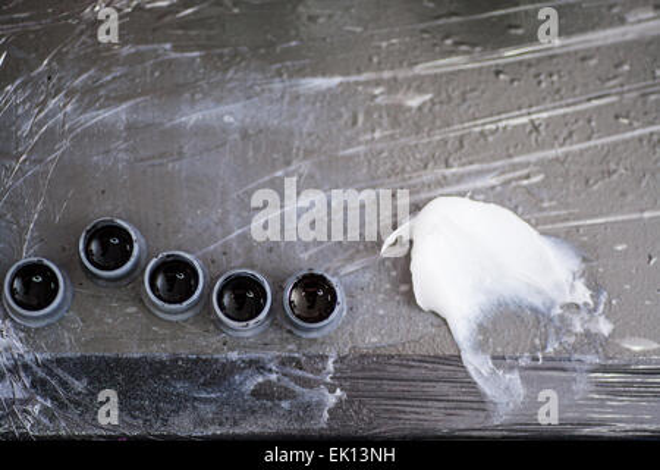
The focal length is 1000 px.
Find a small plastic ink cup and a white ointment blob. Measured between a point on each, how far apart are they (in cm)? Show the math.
Small plastic ink cup: pixel (313, 303), depth ≈ 22.7 cm
White ointment blob: pixel (493, 279), depth ≈ 22.9 cm
Difference in the image plane ≈ 4.2 cm
Depth difference = 22.9 − 22.7 = 0.2 cm
Total distance = √(difference in the image plane² + depth difference²) = √(4.2² + 0.2²) = 4.2 cm
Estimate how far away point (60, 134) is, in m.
0.238
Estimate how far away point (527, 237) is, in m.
0.232
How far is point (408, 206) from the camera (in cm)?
23.4
